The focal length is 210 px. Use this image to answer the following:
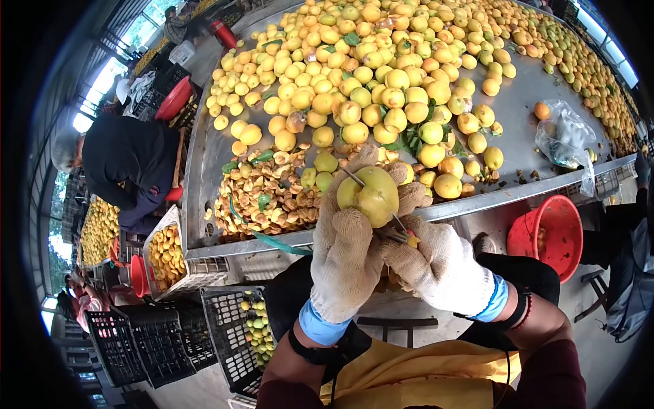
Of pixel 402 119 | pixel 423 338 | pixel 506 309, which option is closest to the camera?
pixel 506 309

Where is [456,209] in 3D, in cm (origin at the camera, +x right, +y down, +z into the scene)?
(19.0, 0.0, 32.5)

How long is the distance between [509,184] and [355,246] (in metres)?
0.41

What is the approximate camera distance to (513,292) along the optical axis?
171mm

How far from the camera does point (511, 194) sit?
30.5 centimetres

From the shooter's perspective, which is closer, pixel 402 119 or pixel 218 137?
pixel 402 119

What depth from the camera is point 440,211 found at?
1.085ft

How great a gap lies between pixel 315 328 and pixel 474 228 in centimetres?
77.7

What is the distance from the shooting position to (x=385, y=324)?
2.318 feet

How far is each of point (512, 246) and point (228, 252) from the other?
0.93m

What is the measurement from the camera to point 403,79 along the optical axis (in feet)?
1.20

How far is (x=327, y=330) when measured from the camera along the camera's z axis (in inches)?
8.13

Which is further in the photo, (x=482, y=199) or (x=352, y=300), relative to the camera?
(x=482, y=199)

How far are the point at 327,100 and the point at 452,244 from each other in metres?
0.37

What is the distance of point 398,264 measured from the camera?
6.97 inches

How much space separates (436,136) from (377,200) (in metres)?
0.27

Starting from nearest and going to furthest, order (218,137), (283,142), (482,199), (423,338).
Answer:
(482,199), (283,142), (218,137), (423,338)

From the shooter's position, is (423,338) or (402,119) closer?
(402,119)

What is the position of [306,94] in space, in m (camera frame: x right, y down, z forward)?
(-0.092, -0.267, 0.430)

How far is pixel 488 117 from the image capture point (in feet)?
1.16

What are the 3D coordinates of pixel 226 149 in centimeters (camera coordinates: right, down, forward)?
(-36.9, -18.5, 55.4)

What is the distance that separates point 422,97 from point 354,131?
0.16 meters

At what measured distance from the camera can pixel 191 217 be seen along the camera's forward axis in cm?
51.9
